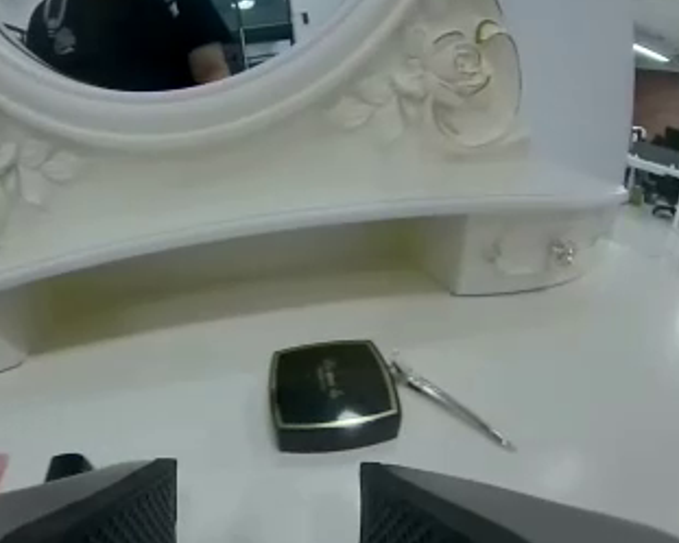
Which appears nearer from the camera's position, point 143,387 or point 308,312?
point 143,387

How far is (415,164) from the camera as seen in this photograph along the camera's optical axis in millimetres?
338

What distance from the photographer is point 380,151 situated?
325 mm

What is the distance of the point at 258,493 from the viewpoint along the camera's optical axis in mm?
130

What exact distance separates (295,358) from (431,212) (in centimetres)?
13.4

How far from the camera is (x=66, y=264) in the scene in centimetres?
17.3

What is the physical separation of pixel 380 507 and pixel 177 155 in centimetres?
30.2

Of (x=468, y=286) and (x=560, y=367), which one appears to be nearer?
(x=560, y=367)

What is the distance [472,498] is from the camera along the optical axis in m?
0.064

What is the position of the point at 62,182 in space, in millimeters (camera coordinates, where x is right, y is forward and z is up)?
(-259, 244, 94)

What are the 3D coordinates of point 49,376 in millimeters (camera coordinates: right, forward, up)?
(-227, 190, -81)

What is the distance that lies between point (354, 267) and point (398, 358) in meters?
0.143

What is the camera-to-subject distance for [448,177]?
0.992ft

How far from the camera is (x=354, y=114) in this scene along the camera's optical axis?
12.01 inches

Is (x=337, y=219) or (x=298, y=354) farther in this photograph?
(x=337, y=219)

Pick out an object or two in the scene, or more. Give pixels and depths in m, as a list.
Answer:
- compact [335, 395]: 0.163 m
- lipstick [68, 465]: 0.110 m

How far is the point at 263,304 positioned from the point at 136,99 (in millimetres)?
213

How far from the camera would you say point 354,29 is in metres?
0.266
